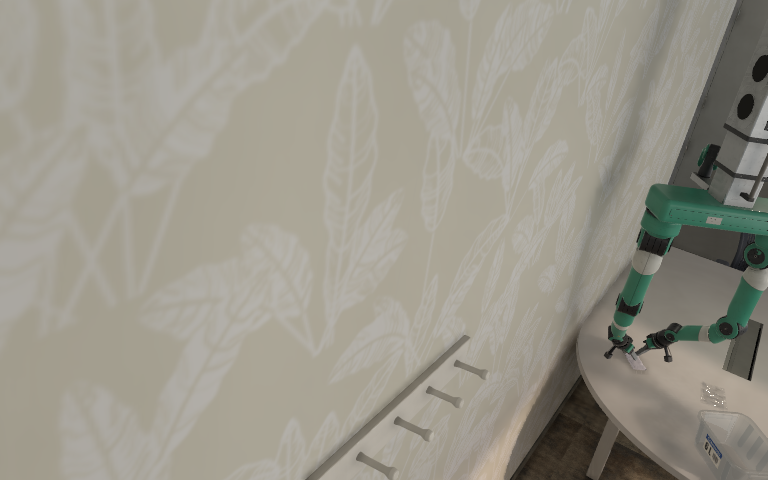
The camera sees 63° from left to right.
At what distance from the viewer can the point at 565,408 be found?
3.527 metres

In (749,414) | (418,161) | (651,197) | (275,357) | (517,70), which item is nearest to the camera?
(275,357)

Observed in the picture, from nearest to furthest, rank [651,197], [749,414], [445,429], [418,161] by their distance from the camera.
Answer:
[418,161], [445,429], [651,197], [749,414]

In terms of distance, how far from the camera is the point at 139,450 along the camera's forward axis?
661 millimetres

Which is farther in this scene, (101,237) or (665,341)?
(665,341)

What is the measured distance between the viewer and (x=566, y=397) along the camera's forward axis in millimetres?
3503

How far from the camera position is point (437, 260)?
1162 mm

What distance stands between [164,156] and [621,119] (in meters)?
1.808

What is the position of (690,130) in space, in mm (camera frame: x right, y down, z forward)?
(2647, -946, 5420)

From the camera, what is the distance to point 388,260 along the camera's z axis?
0.990 metres

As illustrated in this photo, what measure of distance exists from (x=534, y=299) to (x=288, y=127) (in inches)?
56.66

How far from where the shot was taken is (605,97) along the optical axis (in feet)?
5.771

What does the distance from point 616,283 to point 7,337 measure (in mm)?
3258

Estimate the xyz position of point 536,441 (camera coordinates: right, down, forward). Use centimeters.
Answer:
(76.7, 101.4, 315.7)

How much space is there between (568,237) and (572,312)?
715mm

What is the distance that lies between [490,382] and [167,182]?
1489 millimetres

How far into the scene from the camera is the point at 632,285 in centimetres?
227.9

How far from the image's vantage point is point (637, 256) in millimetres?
2210

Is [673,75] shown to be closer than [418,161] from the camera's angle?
No

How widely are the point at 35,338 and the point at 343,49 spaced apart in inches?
16.57

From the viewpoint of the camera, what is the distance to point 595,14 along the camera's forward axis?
55.34 inches

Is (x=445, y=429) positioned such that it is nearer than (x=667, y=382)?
Yes

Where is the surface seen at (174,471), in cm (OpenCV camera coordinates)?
(-24.2, 26.8, 72.5)
